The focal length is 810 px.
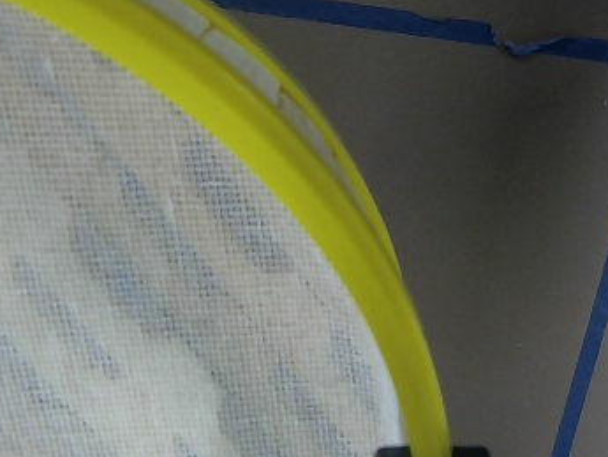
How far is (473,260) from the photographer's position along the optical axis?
0.397 meters

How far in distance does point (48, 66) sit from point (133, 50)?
0.039 metres

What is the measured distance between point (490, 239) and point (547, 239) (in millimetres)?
28

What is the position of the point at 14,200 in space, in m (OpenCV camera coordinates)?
(-0.055, -0.006, 0.161)

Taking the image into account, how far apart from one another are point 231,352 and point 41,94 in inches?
2.48

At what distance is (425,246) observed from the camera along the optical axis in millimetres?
394

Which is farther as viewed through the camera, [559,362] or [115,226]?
[559,362]

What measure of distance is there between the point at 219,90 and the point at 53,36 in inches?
1.74

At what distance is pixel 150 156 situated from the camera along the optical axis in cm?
15.7

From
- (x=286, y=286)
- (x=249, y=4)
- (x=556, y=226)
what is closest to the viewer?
(x=286, y=286)

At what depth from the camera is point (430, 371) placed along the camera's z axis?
0.458 feet

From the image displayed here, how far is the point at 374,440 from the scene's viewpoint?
0.173 meters

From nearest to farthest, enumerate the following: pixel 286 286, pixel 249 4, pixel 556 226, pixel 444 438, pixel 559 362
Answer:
1. pixel 444 438
2. pixel 286 286
3. pixel 249 4
4. pixel 556 226
5. pixel 559 362

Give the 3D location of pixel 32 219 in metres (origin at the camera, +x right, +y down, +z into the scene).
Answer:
(-0.052, -0.002, 0.163)

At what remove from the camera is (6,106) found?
0.506ft

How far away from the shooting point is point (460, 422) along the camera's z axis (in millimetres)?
434

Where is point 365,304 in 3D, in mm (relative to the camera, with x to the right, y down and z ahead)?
(10, 12, 134)

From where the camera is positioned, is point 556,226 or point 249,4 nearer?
point 249,4

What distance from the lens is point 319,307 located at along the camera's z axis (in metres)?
0.165

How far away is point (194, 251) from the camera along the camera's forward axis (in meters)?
0.164

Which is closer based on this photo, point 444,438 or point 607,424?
point 444,438

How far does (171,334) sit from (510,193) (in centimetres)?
25.0

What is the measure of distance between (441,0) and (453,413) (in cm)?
21.6
